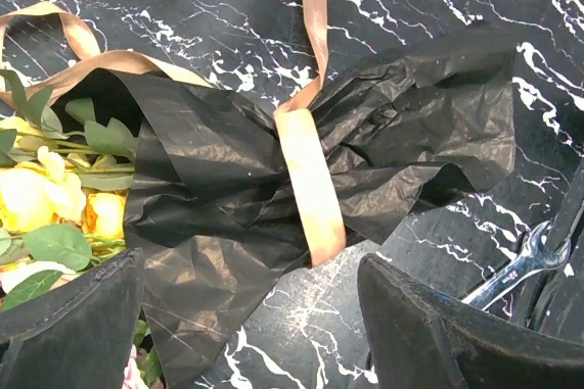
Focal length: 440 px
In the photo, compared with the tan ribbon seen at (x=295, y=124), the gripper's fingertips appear lower.
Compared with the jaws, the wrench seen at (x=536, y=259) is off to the right.
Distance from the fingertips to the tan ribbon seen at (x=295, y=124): 17.2 centimeters.
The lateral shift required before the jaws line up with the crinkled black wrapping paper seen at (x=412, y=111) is 12.5 centimeters to the right.
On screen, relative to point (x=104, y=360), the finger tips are higher.
